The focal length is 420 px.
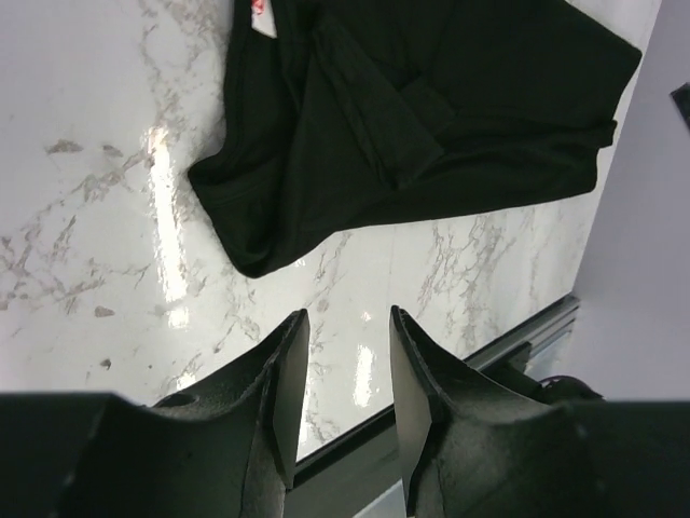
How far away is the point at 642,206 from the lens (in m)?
0.723

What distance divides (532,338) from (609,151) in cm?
33.2

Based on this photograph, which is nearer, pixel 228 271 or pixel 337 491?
pixel 228 271

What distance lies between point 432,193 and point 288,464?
0.321 meters

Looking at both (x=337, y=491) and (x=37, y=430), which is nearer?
(x=37, y=430)

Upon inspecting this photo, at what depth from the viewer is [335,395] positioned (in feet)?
1.355

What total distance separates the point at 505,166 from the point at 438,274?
13.6 cm

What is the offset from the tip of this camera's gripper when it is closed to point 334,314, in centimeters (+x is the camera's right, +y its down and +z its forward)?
(-1.3, 2.8, 22.1)

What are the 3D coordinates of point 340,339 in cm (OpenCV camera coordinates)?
(-1.0, 7.1, 38.7)

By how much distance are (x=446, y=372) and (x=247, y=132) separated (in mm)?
209

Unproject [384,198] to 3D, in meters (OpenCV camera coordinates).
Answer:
(0.027, -0.051, 0.346)

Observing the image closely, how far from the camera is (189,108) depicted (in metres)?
0.230

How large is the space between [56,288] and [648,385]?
0.940 metres

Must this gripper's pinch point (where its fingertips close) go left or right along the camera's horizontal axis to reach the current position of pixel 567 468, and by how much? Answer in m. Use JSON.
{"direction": "right", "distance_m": 0.019}

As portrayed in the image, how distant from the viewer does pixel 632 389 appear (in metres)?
0.812

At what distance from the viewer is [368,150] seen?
0.315 metres

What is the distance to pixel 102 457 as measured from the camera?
33mm

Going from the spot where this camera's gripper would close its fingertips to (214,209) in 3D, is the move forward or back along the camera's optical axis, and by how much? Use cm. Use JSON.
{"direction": "forward", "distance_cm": 10.2}

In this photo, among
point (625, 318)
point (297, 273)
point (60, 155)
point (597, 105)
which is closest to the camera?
point (60, 155)

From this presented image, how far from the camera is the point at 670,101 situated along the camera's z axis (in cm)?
65.8

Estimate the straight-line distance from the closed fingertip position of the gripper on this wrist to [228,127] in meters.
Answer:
0.151

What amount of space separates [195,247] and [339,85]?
140mm

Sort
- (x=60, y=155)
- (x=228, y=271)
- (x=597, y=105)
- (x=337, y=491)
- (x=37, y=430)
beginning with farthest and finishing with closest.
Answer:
(x=597, y=105)
(x=337, y=491)
(x=228, y=271)
(x=60, y=155)
(x=37, y=430)

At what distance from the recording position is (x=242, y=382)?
0.266 ft

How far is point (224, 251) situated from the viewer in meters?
0.276

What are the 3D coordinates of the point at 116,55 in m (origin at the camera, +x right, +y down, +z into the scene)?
(-0.112, -0.098, 0.199)

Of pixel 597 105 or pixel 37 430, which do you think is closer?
pixel 37 430
